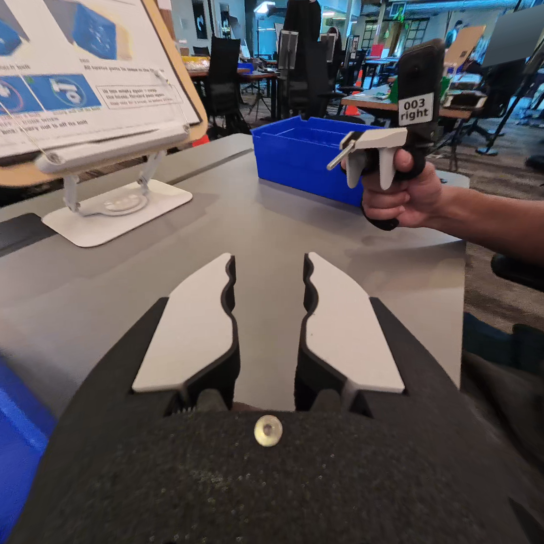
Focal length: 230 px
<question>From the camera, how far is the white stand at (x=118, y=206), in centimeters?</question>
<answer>42.5 cm.</answer>
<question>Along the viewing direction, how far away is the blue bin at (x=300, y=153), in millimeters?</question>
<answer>451 mm.</answer>
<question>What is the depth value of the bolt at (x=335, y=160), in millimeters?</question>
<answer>216 mm.</answer>
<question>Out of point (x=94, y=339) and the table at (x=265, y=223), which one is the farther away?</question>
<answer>The table at (x=265, y=223).</answer>
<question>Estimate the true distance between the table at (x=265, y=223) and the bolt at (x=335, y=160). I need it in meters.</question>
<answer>0.210 m.</answer>
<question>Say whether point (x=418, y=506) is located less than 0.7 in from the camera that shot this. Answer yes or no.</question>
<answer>No.</answer>
